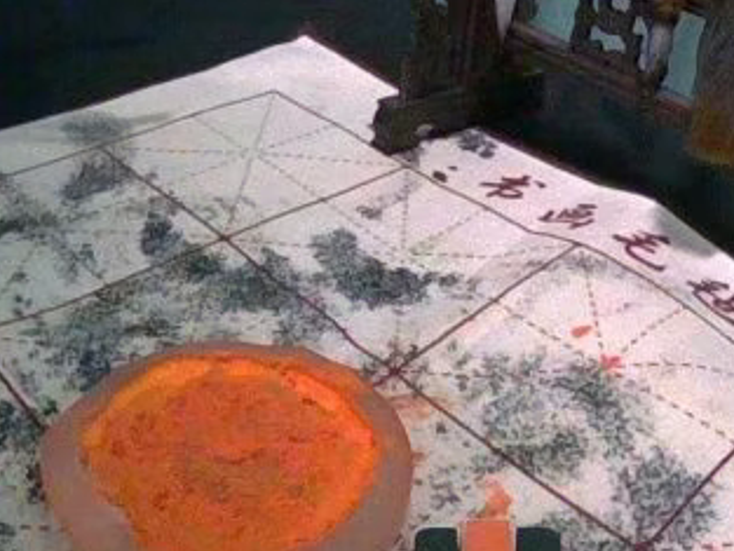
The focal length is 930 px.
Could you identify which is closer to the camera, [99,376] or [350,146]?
[99,376]

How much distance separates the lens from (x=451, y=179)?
16.09 inches

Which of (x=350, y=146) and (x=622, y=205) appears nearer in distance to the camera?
(x=622, y=205)

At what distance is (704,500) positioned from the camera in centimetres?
25.6

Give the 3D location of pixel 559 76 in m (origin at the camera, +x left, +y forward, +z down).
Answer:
(-0.104, 0.492, -0.108)

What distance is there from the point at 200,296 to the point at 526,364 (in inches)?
4.68

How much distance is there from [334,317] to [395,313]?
0.022m

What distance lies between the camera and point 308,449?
0.849 ft

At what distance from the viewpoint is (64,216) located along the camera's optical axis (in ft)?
1.246

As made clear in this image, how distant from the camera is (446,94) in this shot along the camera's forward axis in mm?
429

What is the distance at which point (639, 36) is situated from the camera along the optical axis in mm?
354

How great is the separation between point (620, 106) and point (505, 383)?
223mm

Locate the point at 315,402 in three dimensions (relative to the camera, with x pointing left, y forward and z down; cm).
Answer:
(1.5, 27.5, 3.7)

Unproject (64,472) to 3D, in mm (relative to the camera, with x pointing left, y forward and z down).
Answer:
(80, 253, 52)

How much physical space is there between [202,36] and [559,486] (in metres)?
0.364

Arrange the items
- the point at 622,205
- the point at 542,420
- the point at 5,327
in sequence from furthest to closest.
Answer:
the point at 622,205
the point at 5,327
the point at 542,420

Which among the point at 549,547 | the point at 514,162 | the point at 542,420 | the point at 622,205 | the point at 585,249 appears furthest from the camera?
the point at 514,162

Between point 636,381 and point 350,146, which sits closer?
point 636,381

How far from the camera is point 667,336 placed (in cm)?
31.0

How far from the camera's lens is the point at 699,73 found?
302 millimetres

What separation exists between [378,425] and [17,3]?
42.1cm

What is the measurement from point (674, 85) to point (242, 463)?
0.974 ft

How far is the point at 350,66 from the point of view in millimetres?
504
